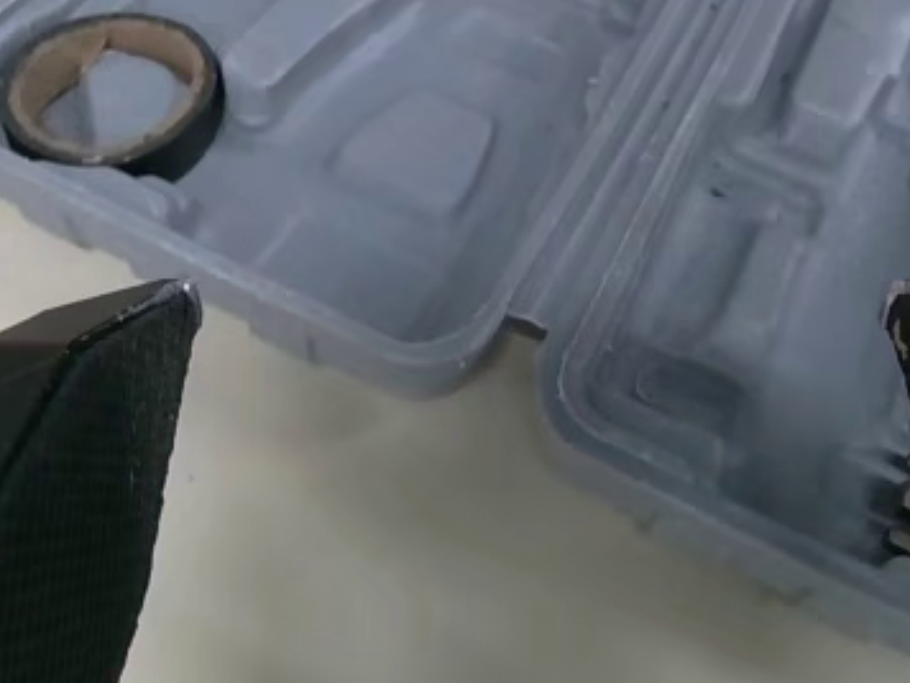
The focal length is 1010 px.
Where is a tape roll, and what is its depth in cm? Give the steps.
Pixel: (54, 65)
Endpoints: (5, 76), (223, 105)
Apparent span = sqrt((223 - 5)**2 + (105 - 76)**2) = 220 px
True span ~ 4.4 cm
Depth = focal length * true span / apparent span = 1010 * 4.4 / 220 = 20.2 cm
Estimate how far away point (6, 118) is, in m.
0.194
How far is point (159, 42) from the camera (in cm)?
21.1
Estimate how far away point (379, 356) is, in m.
0.165
